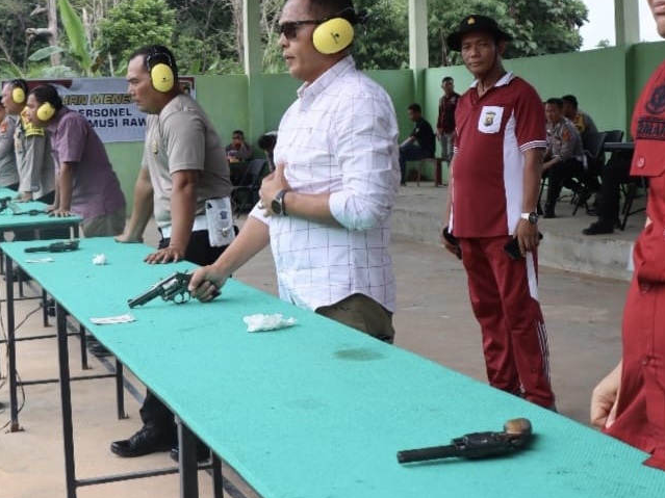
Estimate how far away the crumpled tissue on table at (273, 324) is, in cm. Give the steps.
Edge pixels: (244, 324), (296, 321)
True size ≈ 13.9 cm
Size in pixels = √((296 − 244)² + (324 − 321)²) = 52 px
Focal length ≈ 1060 px
Distance = focal length × true size ÷ size in pixels = 1060 × 13.9 ÷ 52 = 283.3 cm
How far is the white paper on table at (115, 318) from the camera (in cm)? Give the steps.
Edge pixels: (90, 322), (134, 317)
True size ≈ 12.9 cm
Size in pixels = √((134 − 90)² + (322 − 317)²) = 44 px
Distance = focal length × true size ÷ size in pixels = 1060 × 12.9 ÷ 44 = 310.8 cm
